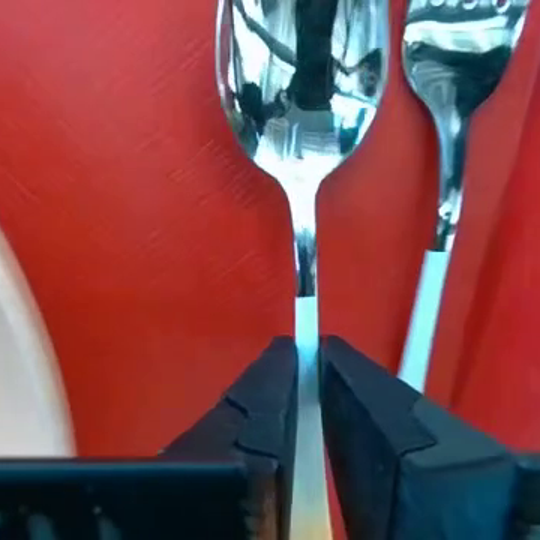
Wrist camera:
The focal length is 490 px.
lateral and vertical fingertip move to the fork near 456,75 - 2.8 centimeters right / 5.8 centimeters up
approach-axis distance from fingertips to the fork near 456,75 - 1.0 centimeters
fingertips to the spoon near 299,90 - 5.6 centimeters
